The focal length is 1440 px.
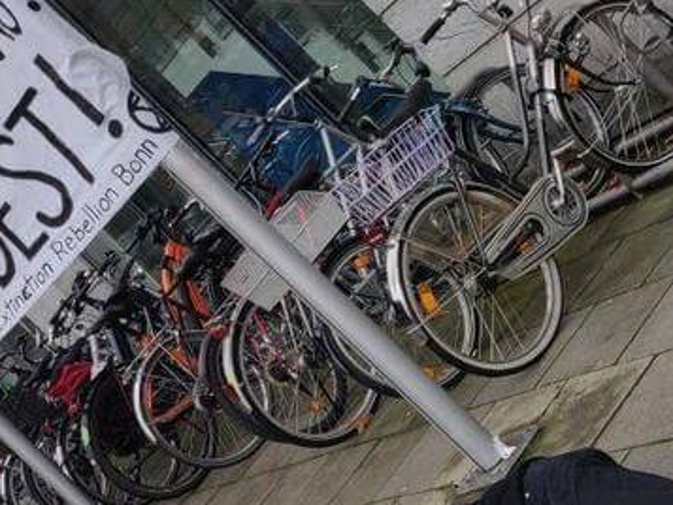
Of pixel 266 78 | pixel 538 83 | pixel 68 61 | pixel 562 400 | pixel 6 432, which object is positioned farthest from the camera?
pixel 266 78

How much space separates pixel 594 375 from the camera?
6355 mm

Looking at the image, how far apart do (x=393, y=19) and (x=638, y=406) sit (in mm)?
3978

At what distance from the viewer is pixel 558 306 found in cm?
719

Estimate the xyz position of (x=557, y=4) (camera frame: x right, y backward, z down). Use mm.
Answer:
(1241, -8659, -1421)

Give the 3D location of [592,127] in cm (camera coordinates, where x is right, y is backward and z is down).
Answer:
(135, -810, -67)

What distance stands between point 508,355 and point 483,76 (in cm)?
198

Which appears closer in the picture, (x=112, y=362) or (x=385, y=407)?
(x=385, y=407)

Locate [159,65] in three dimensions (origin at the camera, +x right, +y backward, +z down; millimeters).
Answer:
(-1429, -11608, -1518)

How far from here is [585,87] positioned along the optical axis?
8.09 metres

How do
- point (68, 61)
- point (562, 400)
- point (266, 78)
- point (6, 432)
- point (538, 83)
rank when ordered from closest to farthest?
point (68, 61) → point (562, 400) → point (538, 83) → point (6, 432) → point (266, 78)

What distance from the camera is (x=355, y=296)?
7.56 m

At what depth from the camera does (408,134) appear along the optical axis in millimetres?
6973

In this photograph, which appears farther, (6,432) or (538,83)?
(6,432)

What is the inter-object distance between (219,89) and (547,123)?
406 centimetres

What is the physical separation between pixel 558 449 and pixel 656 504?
1.68m

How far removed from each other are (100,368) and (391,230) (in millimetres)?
3290

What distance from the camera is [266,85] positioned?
1123 cm

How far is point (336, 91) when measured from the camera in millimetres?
10788

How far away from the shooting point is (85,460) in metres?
10.2

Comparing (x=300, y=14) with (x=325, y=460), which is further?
(x=300, y=14)

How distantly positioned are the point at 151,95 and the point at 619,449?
699 cm

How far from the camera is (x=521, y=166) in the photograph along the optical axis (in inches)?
317
